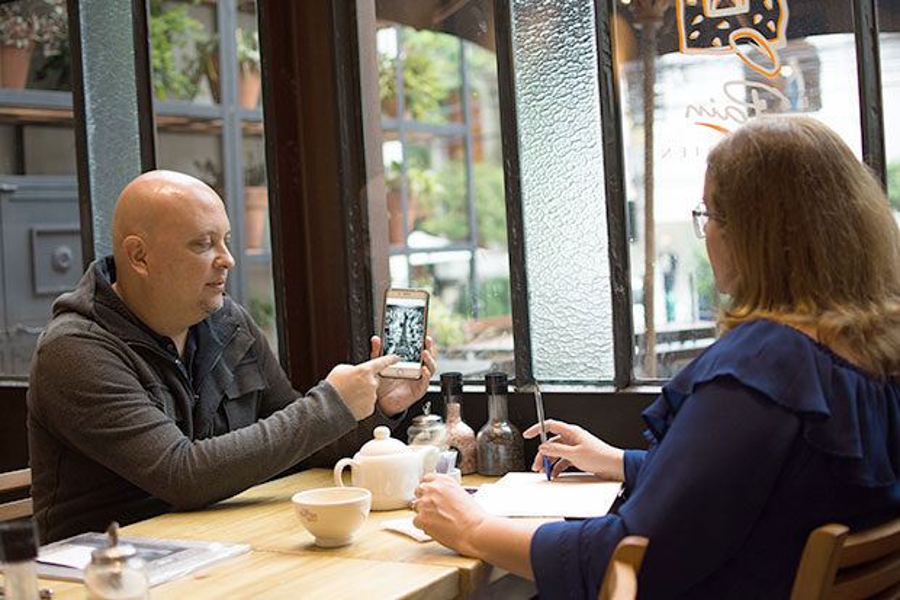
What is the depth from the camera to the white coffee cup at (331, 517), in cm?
163.9
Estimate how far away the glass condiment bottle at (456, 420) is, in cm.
219.9
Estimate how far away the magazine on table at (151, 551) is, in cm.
163.0
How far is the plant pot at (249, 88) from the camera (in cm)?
575.8
